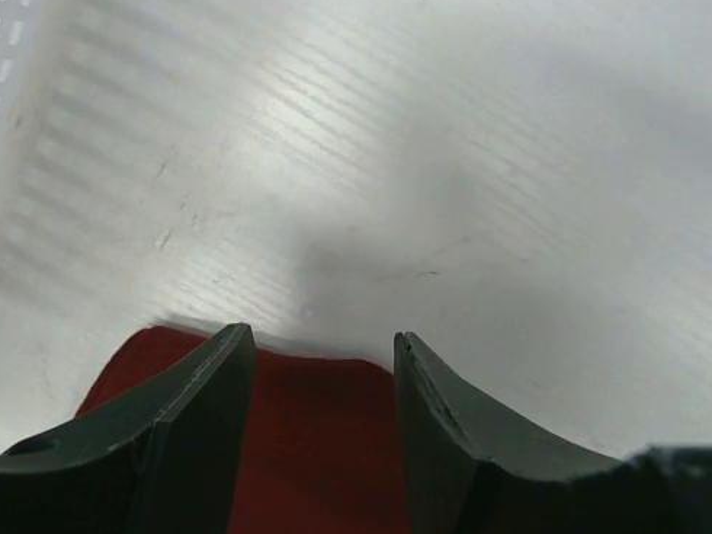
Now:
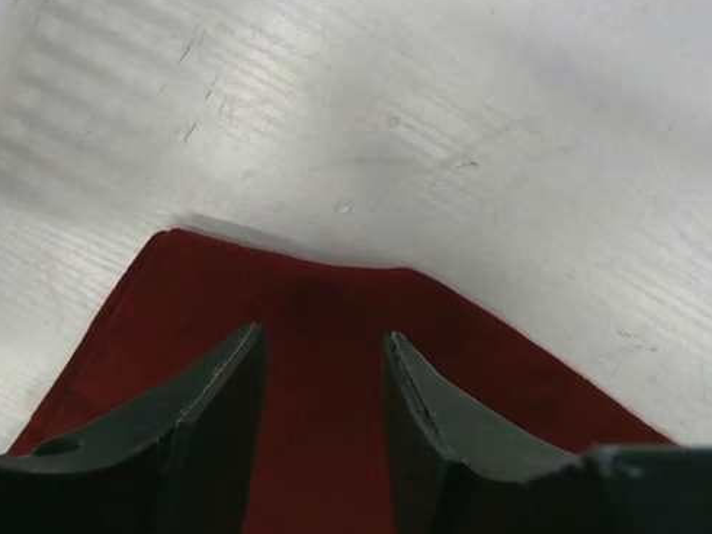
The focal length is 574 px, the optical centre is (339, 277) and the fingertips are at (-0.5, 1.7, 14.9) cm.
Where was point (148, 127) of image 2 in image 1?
[130, 234]
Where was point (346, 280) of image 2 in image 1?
[315, 369]
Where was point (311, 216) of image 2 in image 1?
[277, 317]
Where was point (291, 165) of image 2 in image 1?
[258, 271]
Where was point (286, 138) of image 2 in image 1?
[254, 247]
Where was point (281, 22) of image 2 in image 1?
[248, 142]
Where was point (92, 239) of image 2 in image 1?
[80, 333]
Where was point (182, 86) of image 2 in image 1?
[159, 199]
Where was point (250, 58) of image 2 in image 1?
[219, 176]
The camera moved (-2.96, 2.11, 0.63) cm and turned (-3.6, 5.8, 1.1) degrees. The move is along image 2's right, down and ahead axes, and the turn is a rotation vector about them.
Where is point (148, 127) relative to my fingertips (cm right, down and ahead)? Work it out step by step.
Match in image 1: (130, 234)
Lens distortion: small
With the camera's turn undone = (130, 234) rotated by (3.6, -5.8, -1.1) degrees = (59, 200)
Parallax in x = 59 - 148 = -89 px
Pixels from centre = 59 - 339 = -280 px
Depth = (focal length * move right - pixels from centre * move ahead) / parallax = (574 * (-2.96) - (-280) * 0.63) / (-89) = (-1699.04 - (-176.4)) / (-89) = -1522.64 / (-89) = 17.1 cm
Right of the camera = (x - centre x) * depth / focal length = (148 - 339) * 17.1 / 574 = -5.7 cm
Down from the camera = (y - centre y) * depth / focal length = (127 - 277) * 17.1 / 574 = -4.5 cm
From the fingertips = (right, down, depth) - fingertips = (-5.7, -4.5, 17.1) - (-0.5, 1.7, 14.9) = (-5.2, -6.2, 2.2) cm
Would the fingertips close on that exact spot? no
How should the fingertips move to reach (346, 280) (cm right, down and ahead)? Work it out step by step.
Match in image 1: (315, 369)
Lens distortion: small
With the camera's turn undone = (315, 369) rotated by (3.6, -5.8, -1.1) degrees = (258, 334)
Parallax in x = 258 - 346 = -88 px
Pixels from centre = 258 - 339 = -81 px
Depth = (focal length * move right - pixels from centre * move ahead) / parallax = (574 * (-2.96) - (-81) * 0.63) / (-88) = (-1699.04 - (-51.03)) / (-88) = -1648.01 / (-88) = 18.7 cm
Right of the camera = (x - centre x) * depth / focal length = (346 - 339) * 18.7 / 574 = 0.2 cm
Down from the camera = (y - centre y) * depth / focal length = (280 - 277) * 18.7 / 574 = 0.1 cm
From the fingertips = (right, down, depth) - fingertips = (0.2, 0.1, 18.7) - (-0.5, 1.7, 14.9) = (0.7, -1.6, 3.8) cm
Would the fingertips close on that exact spot? no
